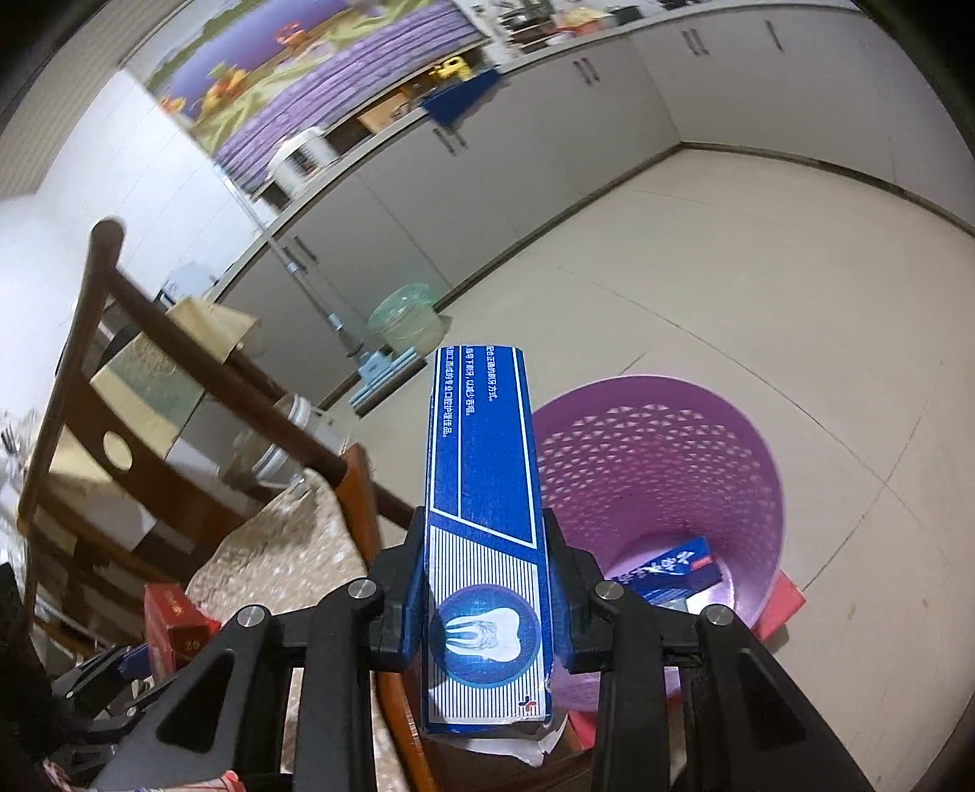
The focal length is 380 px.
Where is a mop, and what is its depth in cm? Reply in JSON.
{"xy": [381, 372], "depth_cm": 132.0}
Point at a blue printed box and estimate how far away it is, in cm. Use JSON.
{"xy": [489, 611], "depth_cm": 8.5}
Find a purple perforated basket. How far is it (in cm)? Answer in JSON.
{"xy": [645, 463], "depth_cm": 30.2}
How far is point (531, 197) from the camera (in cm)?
138.4
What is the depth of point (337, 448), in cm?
102.2
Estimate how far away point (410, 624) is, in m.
0.07
